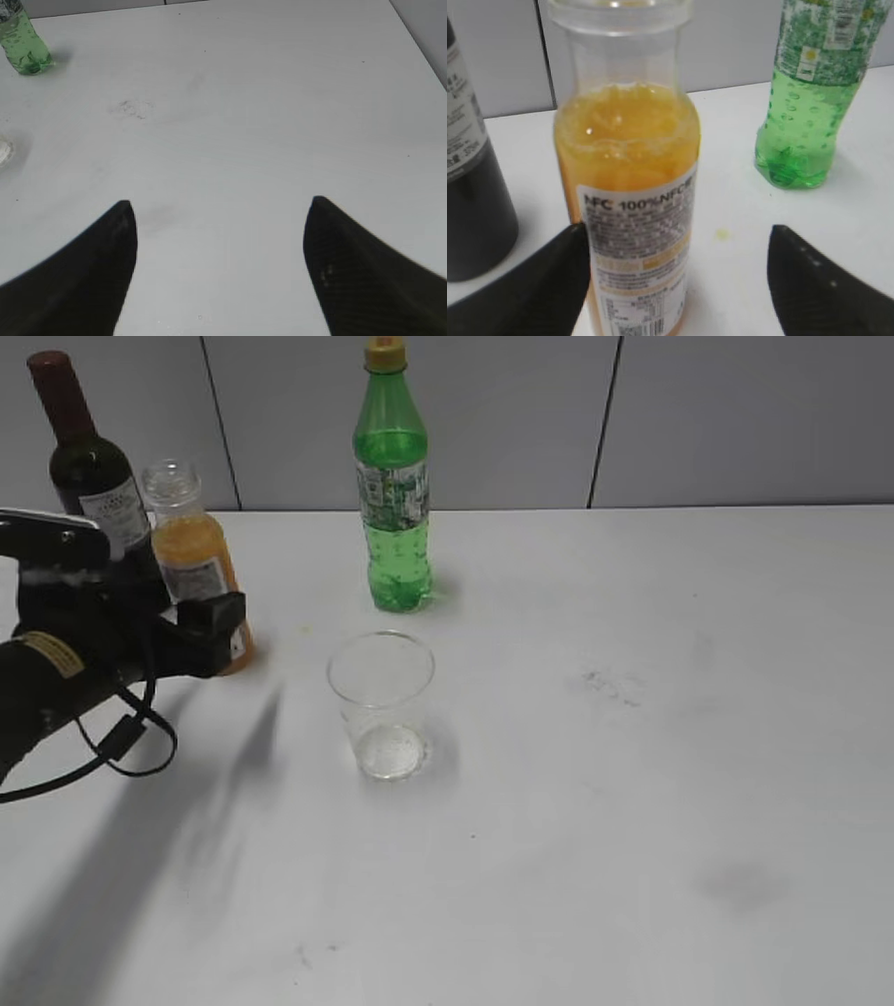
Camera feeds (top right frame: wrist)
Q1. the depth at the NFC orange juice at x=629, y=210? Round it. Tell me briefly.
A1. It's roughly 11 cm from the lens.

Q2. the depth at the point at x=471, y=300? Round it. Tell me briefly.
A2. It's roughly 7 cm from the lens.

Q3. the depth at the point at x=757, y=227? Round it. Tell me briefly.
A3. It's roughly 25 cm from the lens.

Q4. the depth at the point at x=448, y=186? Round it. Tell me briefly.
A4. It's roughly 17 cm from the lens.

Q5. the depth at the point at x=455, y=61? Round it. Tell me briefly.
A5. It's roughly 16 cm from the lens.

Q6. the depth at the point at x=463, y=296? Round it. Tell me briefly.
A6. It's roughly 20 cm from the lens.

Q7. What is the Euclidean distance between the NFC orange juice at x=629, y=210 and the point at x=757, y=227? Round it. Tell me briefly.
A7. Straight line: 16 cm.

